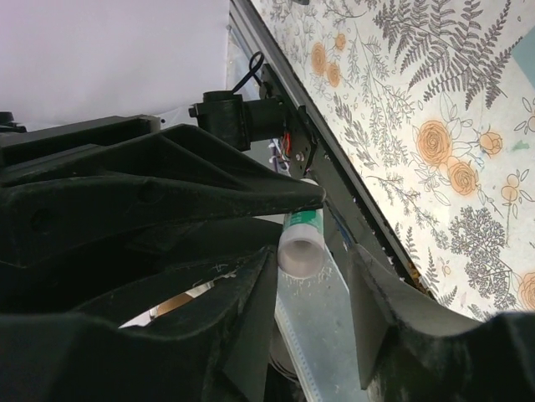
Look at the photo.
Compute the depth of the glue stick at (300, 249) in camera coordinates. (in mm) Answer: around 144 mm
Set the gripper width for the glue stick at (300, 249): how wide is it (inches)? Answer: around 0.7 in
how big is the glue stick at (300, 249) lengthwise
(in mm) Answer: around 30 mm
